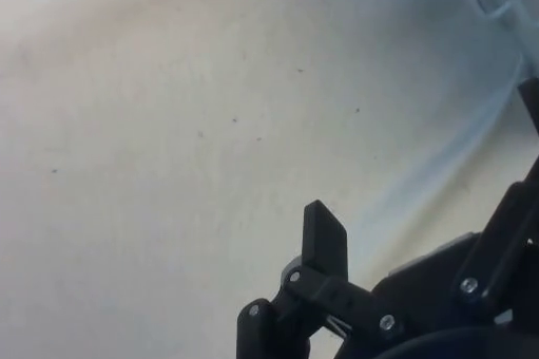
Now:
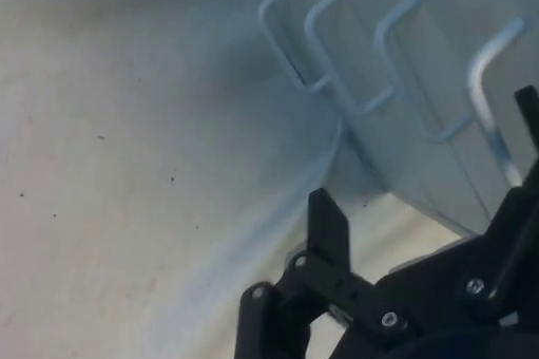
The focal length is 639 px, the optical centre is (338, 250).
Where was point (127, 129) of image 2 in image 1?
[320, 63]
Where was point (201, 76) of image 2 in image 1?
[388, 13]
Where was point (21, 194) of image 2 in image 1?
[233, 119]
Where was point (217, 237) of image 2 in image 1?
[395, 167]
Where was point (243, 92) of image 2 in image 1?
[425, 27]
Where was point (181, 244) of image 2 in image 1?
[362, 172]
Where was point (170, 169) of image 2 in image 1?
[355, 101]
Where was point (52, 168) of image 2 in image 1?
[258, 97]
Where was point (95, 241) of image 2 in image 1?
[290, 165]
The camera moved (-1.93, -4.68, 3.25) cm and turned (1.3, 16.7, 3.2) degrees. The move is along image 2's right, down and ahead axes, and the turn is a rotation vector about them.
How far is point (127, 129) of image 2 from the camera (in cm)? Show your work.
Match in image 1: (320, 63)
Lens distortion: small
Corrected for the turn = (320, 63) rotated by (-1.3, -16.7, -3.2) degrees = (117, 76)
Parallax in y = 76 - 129 = -53 px
Pixels from centre = 76 - 250 = -174 px
Depth = (focal length * move down - pixels from centre * move ahead) / parallax = (639 * (-4.68) - (-174) * 3.25) / (-53) = (-2990.52 - (-565.5)) / (-53) = -2425.02 / (-53) = 45.8 cm
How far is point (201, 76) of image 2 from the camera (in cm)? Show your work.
Match in image 1: (388, 13)
Lens distortion: small
Corrected for the turn = (388, 13) rotated by (-1.3, -16.7, -3.2) degrees = (187, 27)
Parallax in y = 27 - 76 = -49 px
Pixels from centre = 27 - 250 = -223 px
Depth = (focal length * move down - pixels from centre * move ahead) / parallax = (639 * (-4.68) - (-223) * 3.25) / (-49) = (-2990.52 - (-724.75)) / (-49) = -2265.77 / (-49) = 46.2 cm
